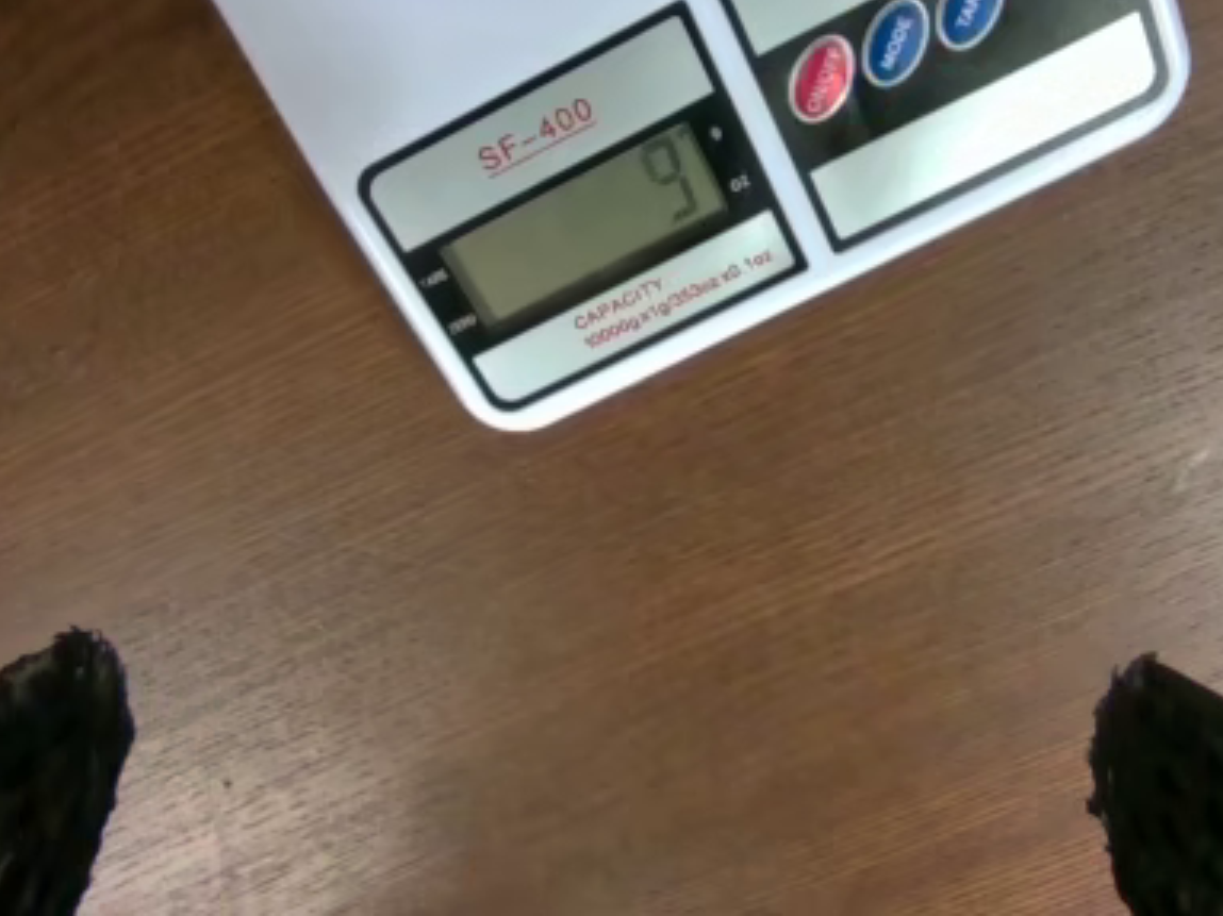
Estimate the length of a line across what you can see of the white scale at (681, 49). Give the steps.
Actual size ~ 16.6 cm
Edge pixels: (273, 98), (1176, 98)
Size in the image = 1176 - 273 = 903 px
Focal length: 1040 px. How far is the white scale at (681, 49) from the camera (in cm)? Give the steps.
Distance from the camera = focal length * actual size / size in the image = 1040 * 16.6 / 903 = 19.1 cm
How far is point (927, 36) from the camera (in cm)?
18.5
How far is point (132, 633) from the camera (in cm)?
24.3
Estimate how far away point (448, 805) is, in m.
0.255
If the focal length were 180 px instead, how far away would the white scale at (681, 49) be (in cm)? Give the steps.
Distance from the camera = focal length * actual size / size in the image = 180 * 16.6 / 903 = 3.3 cm
